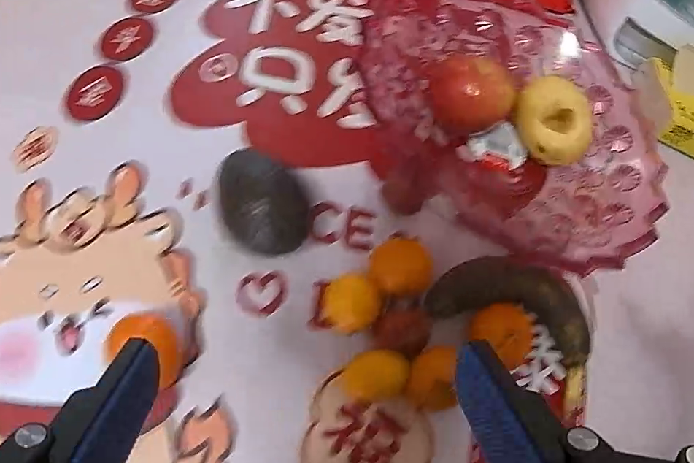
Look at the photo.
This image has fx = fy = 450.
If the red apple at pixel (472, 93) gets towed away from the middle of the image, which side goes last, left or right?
left

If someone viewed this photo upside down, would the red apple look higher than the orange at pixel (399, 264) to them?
no

